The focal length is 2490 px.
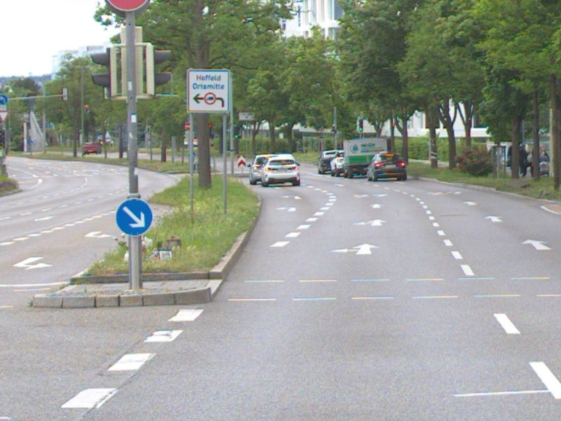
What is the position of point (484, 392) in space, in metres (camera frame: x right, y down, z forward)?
(1.40, 1.23, 17.01)

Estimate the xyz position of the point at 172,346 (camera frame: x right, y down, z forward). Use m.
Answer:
(-0.93, 1.16, 21.57)

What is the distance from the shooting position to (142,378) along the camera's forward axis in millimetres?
18458

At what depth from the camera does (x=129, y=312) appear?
2597 centimetres

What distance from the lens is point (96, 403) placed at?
1645 cm

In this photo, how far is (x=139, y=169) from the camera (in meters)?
27.5

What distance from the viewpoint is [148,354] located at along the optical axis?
20.7 metres

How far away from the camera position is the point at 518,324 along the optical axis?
77.5ft

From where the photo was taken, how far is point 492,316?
24.8 meters

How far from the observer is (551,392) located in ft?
55.3

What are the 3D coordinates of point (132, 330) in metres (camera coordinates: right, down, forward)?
(-1.40, 1.12, 23.69)

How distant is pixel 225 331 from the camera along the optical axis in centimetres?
2356
